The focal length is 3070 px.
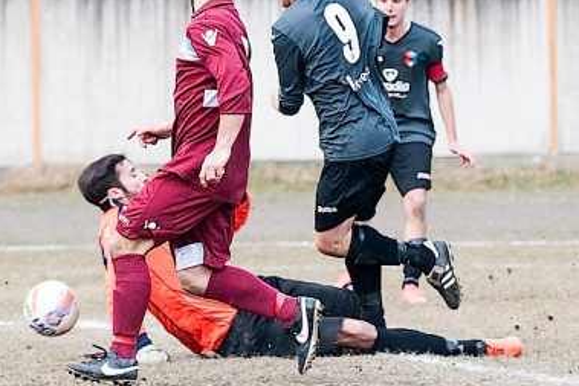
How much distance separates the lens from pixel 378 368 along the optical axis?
14288 millimetres

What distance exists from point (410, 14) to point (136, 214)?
2590 cm

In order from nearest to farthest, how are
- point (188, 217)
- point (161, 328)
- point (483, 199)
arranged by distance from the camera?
point (188, 217), point (161, 328), point (483, 199)

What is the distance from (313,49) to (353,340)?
1.47m

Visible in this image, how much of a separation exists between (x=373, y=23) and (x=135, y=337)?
2.07m

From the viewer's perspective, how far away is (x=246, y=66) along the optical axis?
1327 cm

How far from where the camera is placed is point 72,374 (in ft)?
46.2

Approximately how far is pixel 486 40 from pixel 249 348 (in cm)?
2462

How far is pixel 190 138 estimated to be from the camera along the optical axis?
13.3 m

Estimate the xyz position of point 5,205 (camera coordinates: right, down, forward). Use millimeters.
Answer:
(-3361, 144, 36371)

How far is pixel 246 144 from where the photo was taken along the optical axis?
1338 cm

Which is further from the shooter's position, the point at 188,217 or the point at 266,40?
the point at 266,40

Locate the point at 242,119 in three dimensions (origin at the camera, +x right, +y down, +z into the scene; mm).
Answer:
(-199, -308, 12872)

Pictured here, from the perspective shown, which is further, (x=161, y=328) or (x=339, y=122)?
(x=161, y=328)

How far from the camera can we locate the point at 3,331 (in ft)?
59.1

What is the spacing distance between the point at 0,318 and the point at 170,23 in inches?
824

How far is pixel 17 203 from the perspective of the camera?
3659 centimetres

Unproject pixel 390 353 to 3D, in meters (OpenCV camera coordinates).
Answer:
(0.49, 0.79, 15.04)

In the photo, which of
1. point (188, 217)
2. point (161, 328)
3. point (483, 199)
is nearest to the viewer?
point (188, 217)

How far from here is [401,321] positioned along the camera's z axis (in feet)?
59.8

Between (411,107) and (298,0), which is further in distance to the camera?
(411,107)

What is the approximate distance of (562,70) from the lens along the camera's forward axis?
39.4 metres

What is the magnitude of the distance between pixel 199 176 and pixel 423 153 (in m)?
6.42
